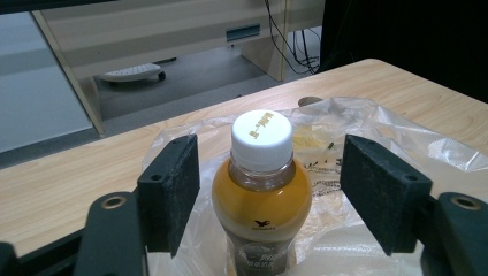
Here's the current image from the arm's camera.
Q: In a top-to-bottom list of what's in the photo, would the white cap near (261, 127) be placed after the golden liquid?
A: No
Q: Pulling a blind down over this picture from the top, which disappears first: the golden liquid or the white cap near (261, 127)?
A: The white cap
